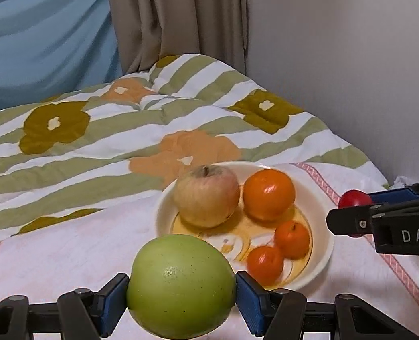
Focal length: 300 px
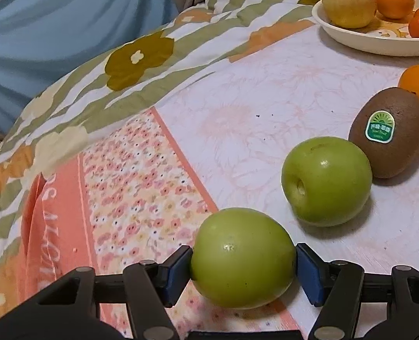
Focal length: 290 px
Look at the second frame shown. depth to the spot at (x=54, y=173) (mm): 332
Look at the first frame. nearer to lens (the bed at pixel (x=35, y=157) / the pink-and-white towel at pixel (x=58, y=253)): pink-and-white towel
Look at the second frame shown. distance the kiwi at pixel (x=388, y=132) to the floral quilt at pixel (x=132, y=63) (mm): 884
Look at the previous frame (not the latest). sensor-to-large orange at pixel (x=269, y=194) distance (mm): 326
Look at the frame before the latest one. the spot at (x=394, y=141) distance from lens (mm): 859
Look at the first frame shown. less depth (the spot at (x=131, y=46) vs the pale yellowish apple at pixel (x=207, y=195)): pale yellowish apple at pixel (x=207, y=195)
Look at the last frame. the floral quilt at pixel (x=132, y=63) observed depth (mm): 886
